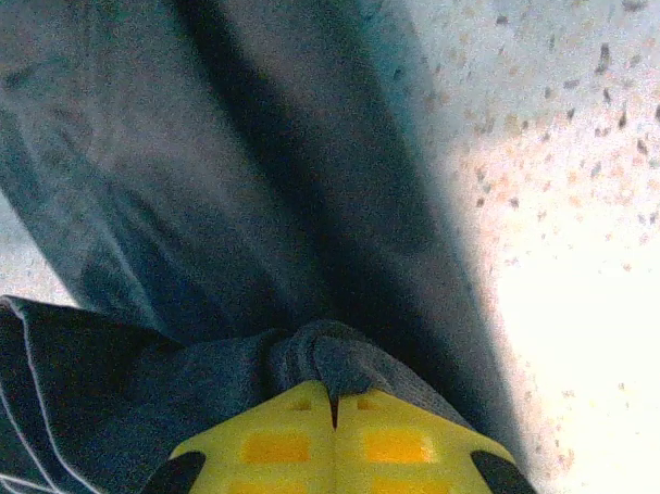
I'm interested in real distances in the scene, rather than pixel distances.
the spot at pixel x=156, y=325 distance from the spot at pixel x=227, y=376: 8 cm
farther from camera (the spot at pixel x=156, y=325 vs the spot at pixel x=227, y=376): the spot at pixel x=156, y=325
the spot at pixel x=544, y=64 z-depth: 9 cm
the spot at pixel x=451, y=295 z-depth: 13 cm
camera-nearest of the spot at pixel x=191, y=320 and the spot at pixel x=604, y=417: the spot at pixel x=604, y=417
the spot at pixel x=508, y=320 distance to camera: 13 cm
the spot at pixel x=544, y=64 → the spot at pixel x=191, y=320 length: 16 cm
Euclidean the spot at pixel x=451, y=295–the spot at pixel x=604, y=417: 6 cm
